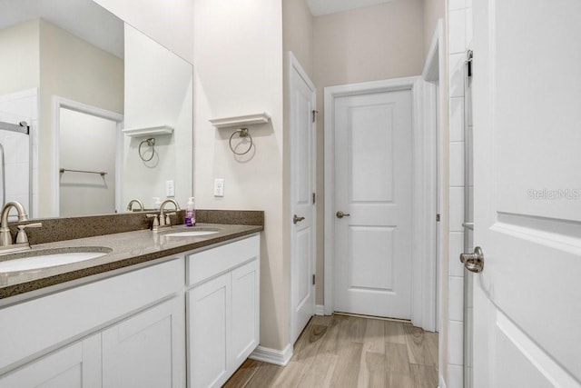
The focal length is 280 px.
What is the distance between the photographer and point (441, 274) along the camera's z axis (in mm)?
1504

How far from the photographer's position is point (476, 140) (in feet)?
2.62

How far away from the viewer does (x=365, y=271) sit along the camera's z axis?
2533 mm

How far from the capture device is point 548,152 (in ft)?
1.57

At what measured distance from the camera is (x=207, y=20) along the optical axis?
6.72 ft

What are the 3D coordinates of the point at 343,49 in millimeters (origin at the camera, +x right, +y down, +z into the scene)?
(483, -1312, 2551)

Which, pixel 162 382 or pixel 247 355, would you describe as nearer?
pixel 162 382

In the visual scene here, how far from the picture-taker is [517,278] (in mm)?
568

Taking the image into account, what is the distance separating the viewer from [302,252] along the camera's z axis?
2.24m

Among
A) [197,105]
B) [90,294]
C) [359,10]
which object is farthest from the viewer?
[359,10]

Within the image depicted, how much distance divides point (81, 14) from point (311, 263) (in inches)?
87.4

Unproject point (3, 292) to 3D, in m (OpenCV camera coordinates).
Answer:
(-0.64, 0.22, 0.62)

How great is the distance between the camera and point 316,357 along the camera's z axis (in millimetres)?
1896

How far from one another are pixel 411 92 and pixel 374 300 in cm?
184

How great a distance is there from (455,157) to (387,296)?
156 cm

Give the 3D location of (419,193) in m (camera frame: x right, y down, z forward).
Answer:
(1.06, -0.01, 2.30)

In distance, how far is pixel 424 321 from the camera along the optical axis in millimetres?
2289

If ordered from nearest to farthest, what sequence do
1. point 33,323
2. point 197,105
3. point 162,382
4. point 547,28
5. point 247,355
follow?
1. point 547,28
2. point 33,323
3. point 162,382
4. point 247,355
5. point 197,105

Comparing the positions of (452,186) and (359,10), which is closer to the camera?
(452,186)

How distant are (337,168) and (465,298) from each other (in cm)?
152

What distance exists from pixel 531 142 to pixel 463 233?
3.08ft

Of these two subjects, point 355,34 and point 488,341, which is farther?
point 355,34

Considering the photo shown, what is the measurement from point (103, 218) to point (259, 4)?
64.4 inches
